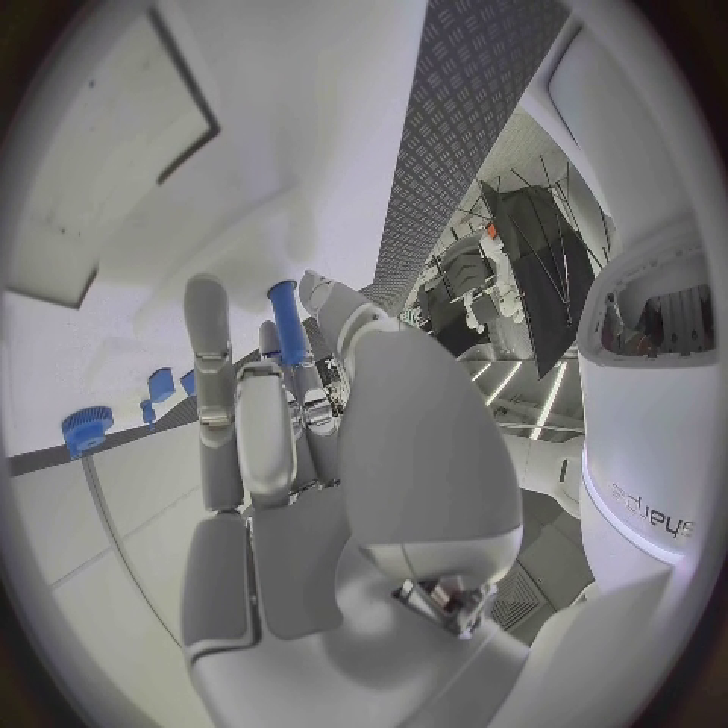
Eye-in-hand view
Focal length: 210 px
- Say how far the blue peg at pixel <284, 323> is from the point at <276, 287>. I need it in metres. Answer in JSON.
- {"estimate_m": 0.024}
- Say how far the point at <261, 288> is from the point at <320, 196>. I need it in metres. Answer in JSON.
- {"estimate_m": 0.063}
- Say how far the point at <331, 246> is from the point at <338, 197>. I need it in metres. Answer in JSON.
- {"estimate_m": 0.036}
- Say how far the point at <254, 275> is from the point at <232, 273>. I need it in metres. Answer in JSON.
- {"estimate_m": 0.014}
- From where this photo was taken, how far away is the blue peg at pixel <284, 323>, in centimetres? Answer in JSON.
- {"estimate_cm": 12.0}
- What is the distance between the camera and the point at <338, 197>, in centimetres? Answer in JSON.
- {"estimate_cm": 9.1}
